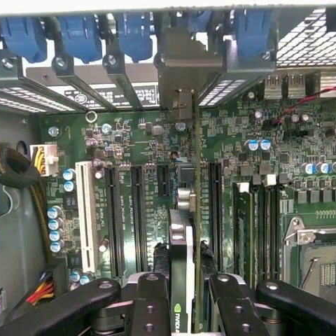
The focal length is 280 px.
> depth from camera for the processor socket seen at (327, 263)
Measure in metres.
0.229 metres
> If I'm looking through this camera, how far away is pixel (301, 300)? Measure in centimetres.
8.8 centimetres
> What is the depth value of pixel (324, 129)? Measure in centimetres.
22.1 centimetres
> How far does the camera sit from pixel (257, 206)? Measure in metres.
0.223 metres
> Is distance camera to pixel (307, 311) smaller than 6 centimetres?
No
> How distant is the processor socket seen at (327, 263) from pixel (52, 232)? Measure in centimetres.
22.7 centimetres
